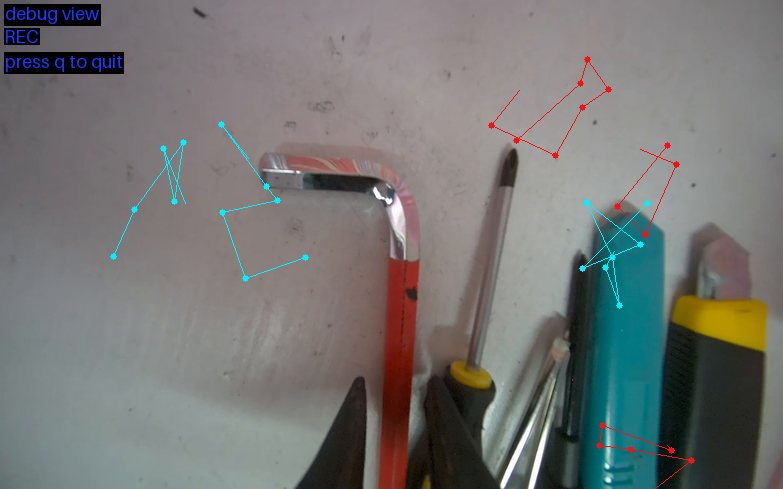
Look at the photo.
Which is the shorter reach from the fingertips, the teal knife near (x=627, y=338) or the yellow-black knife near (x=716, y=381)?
teal knife

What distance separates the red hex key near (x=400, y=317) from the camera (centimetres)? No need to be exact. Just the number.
9

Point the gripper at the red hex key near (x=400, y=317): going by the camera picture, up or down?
up

